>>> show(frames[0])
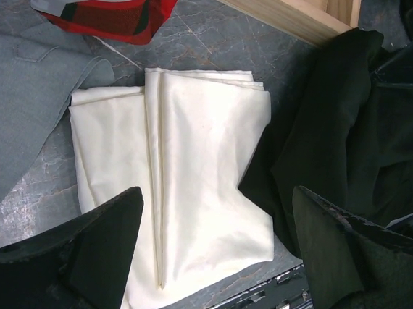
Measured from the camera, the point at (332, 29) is 0.357 metres away.
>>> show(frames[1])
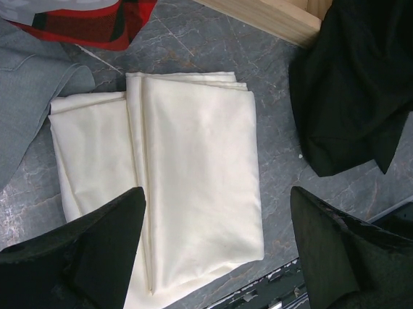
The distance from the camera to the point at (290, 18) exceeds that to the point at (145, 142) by 0.055 metres.
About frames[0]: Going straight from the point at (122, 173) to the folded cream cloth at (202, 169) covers 0.086 metres.
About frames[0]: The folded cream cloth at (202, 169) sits 0.317 metres from the camera.
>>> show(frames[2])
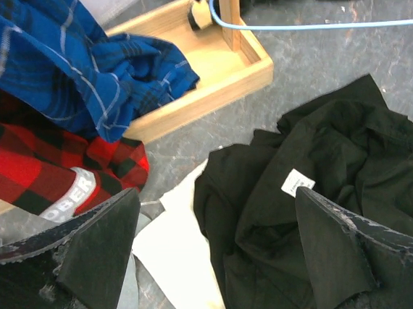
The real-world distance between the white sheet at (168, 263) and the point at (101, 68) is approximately 0.290 metres.
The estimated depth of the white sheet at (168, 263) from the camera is 0.397 metres.
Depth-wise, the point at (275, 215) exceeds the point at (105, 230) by 0.244 metres.
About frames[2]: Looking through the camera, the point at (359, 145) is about 0.349 metres away.
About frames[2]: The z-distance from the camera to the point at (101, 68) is 0.404 metres.
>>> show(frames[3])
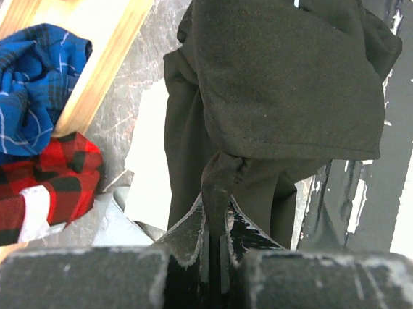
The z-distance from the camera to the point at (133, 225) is 0.458 metres.
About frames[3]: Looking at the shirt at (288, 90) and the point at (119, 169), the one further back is the point at (119, 169).
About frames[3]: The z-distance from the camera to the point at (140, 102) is 0.483 metres.
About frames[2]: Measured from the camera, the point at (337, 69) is 0.500 metres away.
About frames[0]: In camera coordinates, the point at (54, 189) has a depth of 0.271 metres.
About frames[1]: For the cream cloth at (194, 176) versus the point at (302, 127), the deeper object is the point at (302, 127).
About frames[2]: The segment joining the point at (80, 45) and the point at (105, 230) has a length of 0.269 metres.
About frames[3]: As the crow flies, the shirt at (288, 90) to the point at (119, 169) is 0.436 metres.
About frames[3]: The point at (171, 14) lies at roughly 0.471 metres from the camera.
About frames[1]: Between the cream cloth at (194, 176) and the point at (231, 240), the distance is 0.095 metres.
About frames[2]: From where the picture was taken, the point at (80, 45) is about 0.308 metres away.
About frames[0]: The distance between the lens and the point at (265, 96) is 0.351 metres.
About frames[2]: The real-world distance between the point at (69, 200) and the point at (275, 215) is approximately 0.234 metres.
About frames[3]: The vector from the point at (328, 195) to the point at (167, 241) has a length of 0.356 metres.
